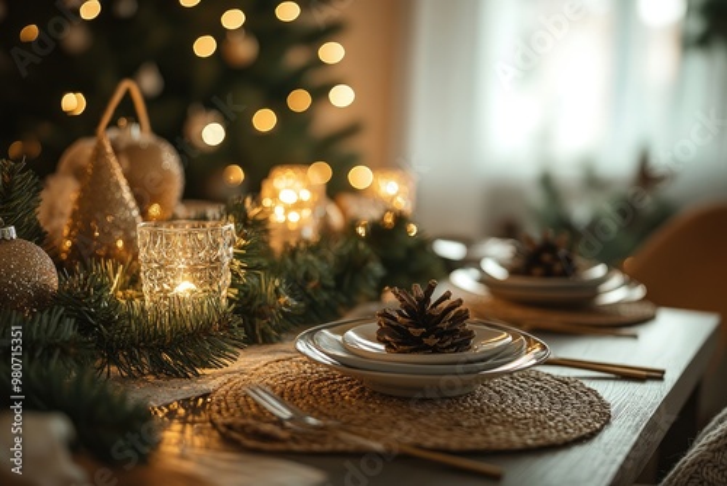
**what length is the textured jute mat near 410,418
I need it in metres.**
0.355 m

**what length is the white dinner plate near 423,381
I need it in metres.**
0.227 m

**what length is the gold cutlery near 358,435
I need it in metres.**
0.230 m

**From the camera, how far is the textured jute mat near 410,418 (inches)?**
47.7 in

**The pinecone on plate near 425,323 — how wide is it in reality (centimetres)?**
8.9 cm

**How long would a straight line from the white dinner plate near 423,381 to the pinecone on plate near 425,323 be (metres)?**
0.066 m

